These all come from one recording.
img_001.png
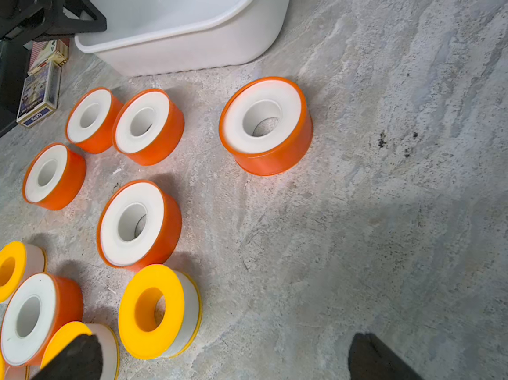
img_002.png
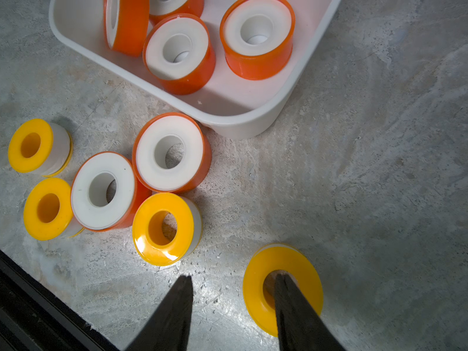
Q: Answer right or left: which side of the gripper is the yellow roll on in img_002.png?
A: left
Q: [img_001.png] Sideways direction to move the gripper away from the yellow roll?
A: right
